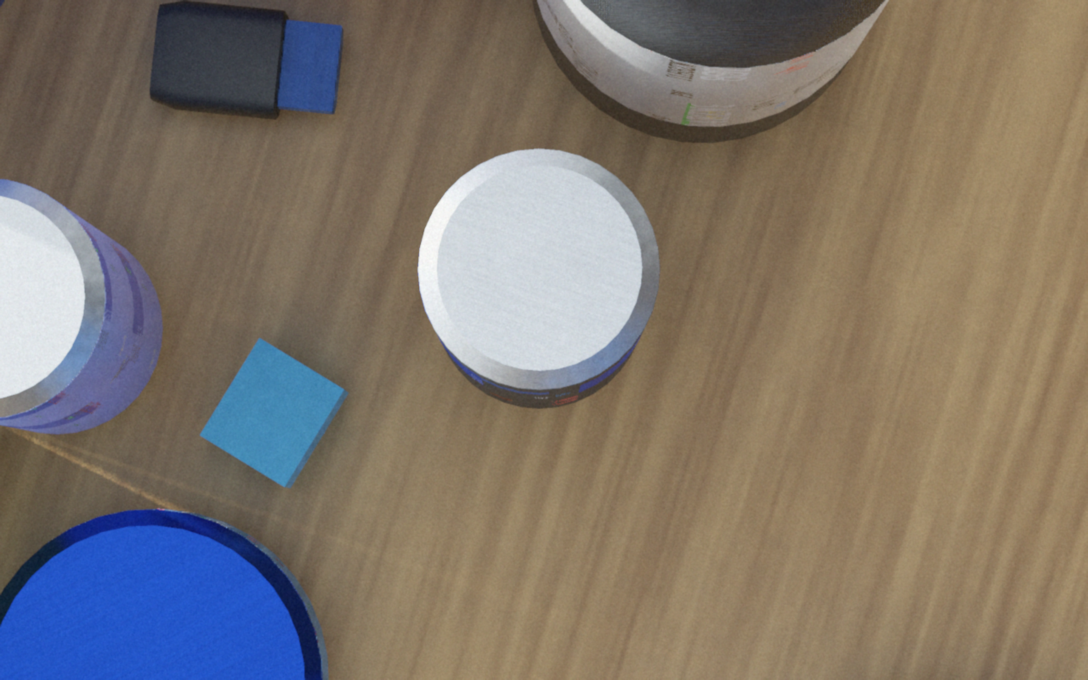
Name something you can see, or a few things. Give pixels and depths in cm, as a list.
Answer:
- plug (243, 61): 94.4 cm

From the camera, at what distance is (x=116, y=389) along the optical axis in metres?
0.903

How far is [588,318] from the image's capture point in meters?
0.823

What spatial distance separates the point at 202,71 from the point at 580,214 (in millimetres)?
157

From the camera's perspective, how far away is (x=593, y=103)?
3.138 ft

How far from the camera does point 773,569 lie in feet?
3.129

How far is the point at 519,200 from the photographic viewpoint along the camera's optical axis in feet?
2.703

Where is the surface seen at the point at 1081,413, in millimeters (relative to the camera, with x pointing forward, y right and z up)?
(956, 136, -19)

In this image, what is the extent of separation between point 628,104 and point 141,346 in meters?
0.132

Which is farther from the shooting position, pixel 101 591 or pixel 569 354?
pixel 101 591

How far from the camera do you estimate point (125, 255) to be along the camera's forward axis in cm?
91.4

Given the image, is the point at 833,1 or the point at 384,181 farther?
the point at 384,181

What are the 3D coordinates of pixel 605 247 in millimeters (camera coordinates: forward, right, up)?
(823, 13, 20)

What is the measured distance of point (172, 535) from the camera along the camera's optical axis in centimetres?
91.9

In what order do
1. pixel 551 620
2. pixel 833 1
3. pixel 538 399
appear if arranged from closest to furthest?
pixel 833 1 → pixel 538 399 → pixel 551 620

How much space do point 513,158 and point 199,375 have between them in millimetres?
160

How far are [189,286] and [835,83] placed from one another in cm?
17.2

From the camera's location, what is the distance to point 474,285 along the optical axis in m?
0.823
